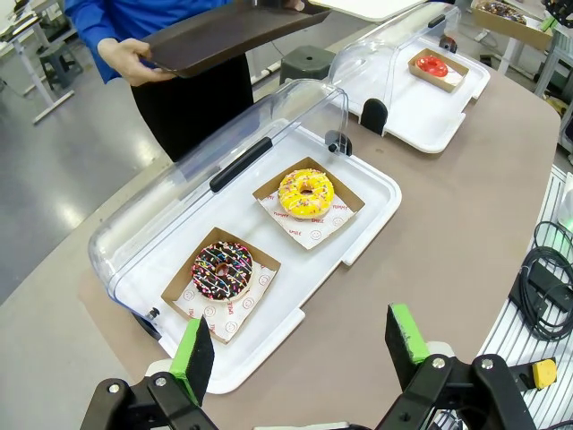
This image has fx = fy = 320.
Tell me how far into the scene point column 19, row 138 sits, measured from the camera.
I'd estimate 215.1 centimetres.
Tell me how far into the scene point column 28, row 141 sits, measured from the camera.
I'd estimate 210.1 centimetres.
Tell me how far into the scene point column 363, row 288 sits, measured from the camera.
I'd estimate 48.2 centimetres.
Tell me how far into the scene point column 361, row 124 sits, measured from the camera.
I'd estimate 65.9 centimetres.
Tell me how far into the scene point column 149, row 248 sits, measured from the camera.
I'd estimate 35.4 centimetres.
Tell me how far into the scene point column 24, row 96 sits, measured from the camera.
I'd estimate 254.5 centimetres.
